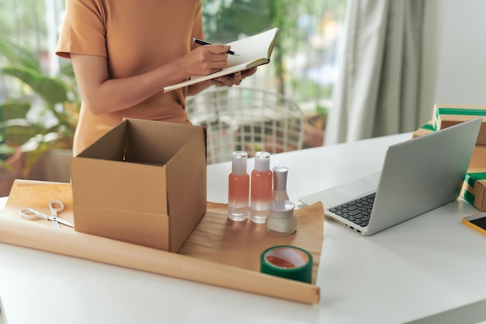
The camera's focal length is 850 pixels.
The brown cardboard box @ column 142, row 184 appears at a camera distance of 157 cm.
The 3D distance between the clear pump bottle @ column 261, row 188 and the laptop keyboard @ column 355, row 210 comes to 23 cm.
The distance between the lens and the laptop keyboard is 185 cm.
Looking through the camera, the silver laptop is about 175 cm away.
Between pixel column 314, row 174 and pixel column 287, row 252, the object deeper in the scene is pixel column 314, row 174.
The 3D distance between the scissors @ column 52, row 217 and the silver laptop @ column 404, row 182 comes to 73 cm.
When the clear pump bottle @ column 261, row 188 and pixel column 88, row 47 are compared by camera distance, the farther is pixel column 88, row 47.
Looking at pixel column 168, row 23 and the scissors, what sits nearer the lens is the scissors.
